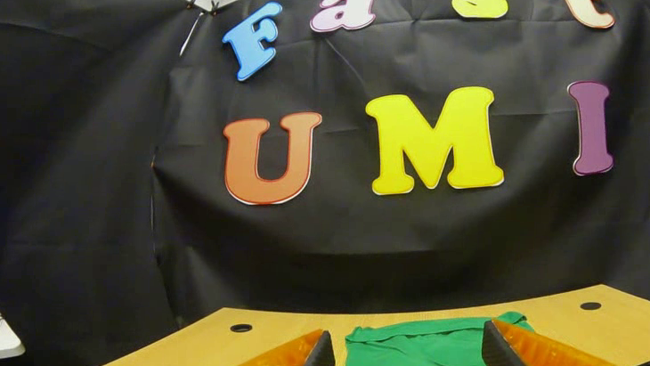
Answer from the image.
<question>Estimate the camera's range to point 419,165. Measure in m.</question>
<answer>Approx. 0.689 m.</answer>
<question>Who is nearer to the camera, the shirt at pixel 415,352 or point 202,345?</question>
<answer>The shirt at pixel 415,352.</answer>
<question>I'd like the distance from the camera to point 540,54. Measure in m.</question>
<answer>Approx. 0.545 m.</answer>
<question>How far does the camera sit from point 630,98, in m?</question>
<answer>Approx. 0.409 m.</answer>
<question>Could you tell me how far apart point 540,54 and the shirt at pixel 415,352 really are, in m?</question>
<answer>Approx. 0.890 m.</answer>
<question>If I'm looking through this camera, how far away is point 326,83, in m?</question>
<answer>Approx. 0.826 m.</answer>
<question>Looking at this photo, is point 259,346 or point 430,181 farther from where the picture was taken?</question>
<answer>Point 430,181.</answer>
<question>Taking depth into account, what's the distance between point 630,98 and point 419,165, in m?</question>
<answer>Approx. 0.684 m.</answer>
